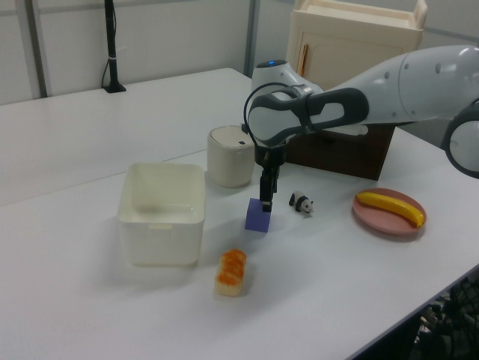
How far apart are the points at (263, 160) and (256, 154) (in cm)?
2.4
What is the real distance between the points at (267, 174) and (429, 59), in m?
0.47
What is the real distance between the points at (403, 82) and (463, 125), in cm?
13.4
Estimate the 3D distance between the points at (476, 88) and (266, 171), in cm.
50.3
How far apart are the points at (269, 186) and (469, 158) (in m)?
0.50
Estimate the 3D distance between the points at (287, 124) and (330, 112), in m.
0.09
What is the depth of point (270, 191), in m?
1.04
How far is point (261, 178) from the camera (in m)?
1.03
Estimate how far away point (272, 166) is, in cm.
104.6
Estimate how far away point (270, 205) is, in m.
1.08
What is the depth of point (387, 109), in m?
0.73
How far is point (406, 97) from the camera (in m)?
0.70
